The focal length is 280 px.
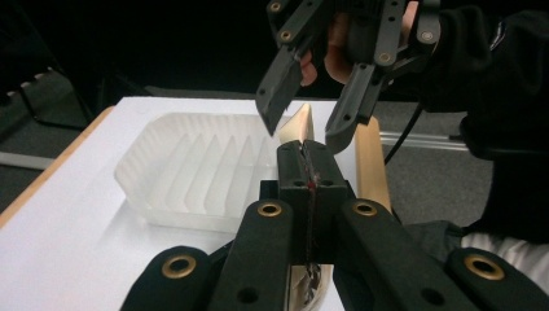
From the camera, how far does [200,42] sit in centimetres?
125.8

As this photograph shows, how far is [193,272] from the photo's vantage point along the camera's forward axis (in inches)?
2.18

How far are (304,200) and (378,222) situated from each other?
20 millimetres

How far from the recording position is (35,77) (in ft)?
6.868

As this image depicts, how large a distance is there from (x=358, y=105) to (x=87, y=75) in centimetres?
167.1

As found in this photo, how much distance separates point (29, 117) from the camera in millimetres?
1797

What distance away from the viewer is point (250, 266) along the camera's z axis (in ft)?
0.178

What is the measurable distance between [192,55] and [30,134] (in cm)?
118.6

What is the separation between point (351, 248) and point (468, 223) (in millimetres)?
1239

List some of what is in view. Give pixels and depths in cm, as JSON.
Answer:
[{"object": "ribbed translucent tray", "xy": [194, 169], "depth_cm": 37.9}]

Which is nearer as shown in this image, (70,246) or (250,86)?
(70,246)

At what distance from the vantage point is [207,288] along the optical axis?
5.5 centimetres

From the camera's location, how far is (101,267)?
0.346m

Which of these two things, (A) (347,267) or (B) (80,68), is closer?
(A) (347,267)

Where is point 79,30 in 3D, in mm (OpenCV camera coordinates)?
(-860, -552, 1228)

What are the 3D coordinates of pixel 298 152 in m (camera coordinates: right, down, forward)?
(0.008, -0.001, 0.096)

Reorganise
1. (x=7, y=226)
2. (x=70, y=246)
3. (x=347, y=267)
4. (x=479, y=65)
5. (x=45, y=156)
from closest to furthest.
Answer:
(x=347, y=267) < (x=479, y=65) < (x=70, y=246) < (x=7, y=226) < (x=45, y=156)

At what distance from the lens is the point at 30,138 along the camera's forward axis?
164.4cm
